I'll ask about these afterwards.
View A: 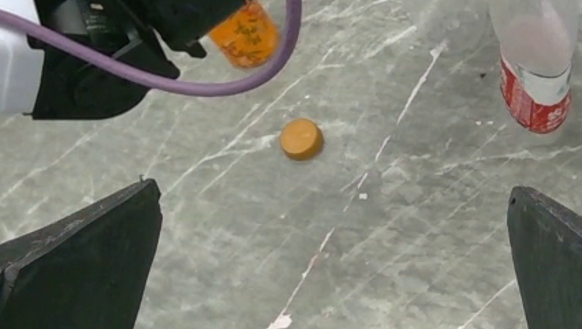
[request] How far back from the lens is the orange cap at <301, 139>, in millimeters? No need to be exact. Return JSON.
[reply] {"result_mm": 566}
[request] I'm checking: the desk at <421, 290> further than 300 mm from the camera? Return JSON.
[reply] {"result": true}
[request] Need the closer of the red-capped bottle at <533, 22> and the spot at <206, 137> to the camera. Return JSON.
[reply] {"result": "red-capped bottle at <533, 22>"}
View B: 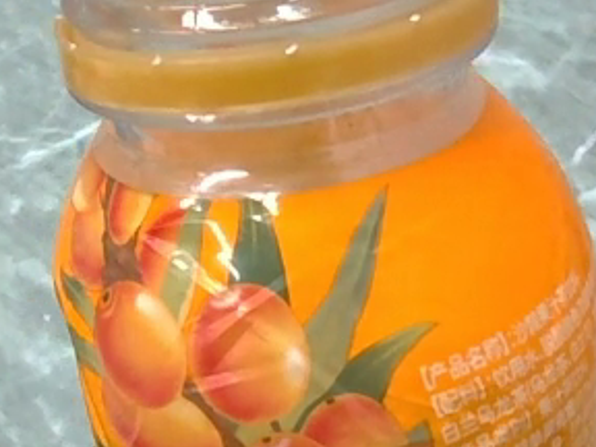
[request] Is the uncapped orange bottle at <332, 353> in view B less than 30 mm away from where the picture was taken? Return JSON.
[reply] {"result": false}
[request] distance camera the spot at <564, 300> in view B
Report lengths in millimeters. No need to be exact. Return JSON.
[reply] {"result_mm": 83}
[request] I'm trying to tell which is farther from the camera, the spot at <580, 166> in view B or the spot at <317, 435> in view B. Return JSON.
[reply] {"result": "spot at <580, 166> in view B"}
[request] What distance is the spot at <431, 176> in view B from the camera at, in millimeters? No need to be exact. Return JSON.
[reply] {"result_mm": 80}
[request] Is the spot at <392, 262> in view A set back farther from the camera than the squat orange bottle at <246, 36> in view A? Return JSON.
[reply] {"result": false}
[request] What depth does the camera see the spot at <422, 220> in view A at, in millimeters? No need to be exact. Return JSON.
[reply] {"result_mm": 499}
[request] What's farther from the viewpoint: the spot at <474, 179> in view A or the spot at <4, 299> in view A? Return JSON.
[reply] {"result": "spot at <474, 179> in view A"}
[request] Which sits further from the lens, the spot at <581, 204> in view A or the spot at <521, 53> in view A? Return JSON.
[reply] {"result": "spot at <581, 204> in view A"}
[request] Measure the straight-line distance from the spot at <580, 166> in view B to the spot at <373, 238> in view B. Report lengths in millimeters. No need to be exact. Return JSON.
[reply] {"result_mm": 316}
